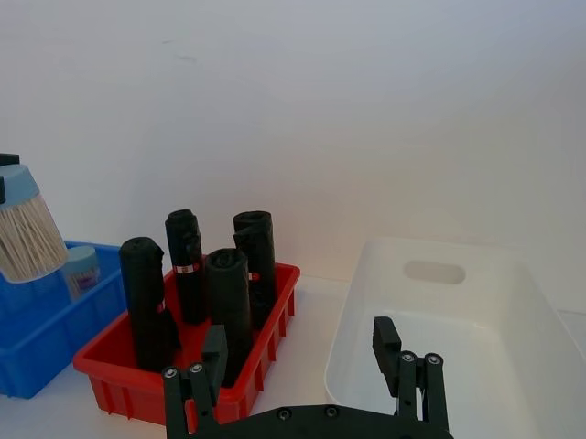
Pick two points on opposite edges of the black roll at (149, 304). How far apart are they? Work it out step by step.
True size ≈ 3.7 cm
Edge pixels: (128, 308), (164, 302)
Size in the image = √((164 − 128)² + (308 − 302)²) = 36 px
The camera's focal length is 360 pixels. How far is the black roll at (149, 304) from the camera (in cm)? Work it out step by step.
Depth = focal length × true size ÷ size in the image = 360 × 3.7 ÷ 36 = 37.0 cm
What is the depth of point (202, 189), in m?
0.621
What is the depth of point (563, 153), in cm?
45.1
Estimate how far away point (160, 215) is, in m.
0.667
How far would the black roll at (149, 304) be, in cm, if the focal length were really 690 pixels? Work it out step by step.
Depth = focal length × true size ÷ size in the image = 690 × 3.7 ÷ 36 = 70.9 cm
